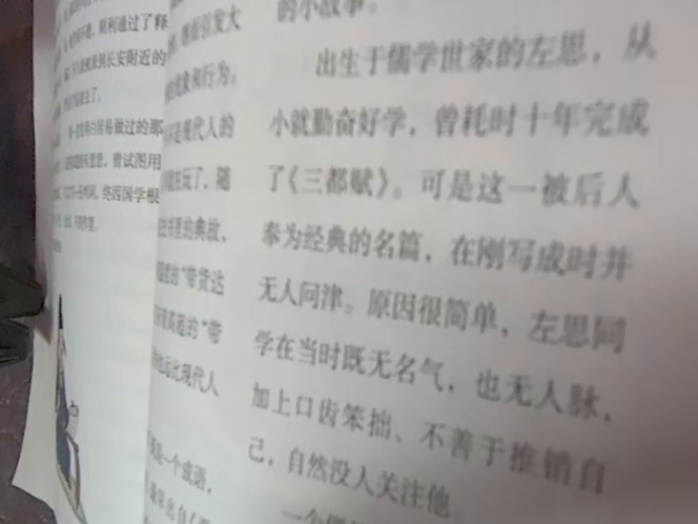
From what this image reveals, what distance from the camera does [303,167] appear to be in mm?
112

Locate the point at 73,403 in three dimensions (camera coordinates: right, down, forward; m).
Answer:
(-0.085, 0.043, 0.234)

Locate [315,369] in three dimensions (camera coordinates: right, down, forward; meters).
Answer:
(-0.004, 0.016, 0.109)

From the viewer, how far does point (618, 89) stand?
0.265 ft

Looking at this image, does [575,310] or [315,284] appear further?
[315,284]

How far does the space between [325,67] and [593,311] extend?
0.173 feet

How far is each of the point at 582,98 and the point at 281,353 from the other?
58 millimetres

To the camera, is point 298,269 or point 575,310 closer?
point 575,310

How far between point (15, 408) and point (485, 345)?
33.5 cm

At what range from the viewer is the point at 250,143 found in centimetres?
12.0

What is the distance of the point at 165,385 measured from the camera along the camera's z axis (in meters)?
0.141

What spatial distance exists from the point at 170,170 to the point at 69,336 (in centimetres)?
11.6

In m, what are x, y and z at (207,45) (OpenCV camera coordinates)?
(-0.023, -0.033, 0.130)

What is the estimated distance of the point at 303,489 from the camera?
0.364ft

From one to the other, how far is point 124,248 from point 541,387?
0.477 feet

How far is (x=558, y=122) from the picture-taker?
3.33 inches

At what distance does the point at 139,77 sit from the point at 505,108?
5.28 inches

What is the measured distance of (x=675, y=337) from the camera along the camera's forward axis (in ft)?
0.256

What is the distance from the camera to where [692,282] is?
0.253 feet

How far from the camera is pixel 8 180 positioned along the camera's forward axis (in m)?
0.386
